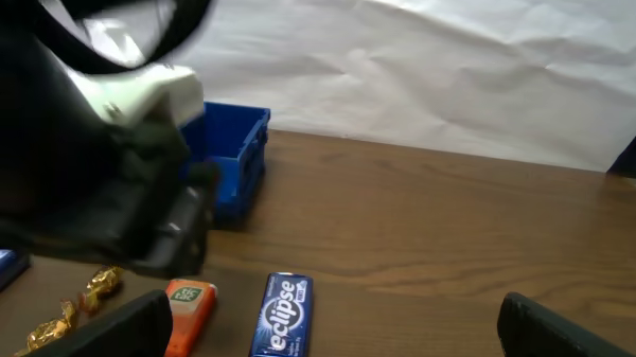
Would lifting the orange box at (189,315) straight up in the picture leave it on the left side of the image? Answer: Yes
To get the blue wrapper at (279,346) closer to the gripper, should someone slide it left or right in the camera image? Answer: Right
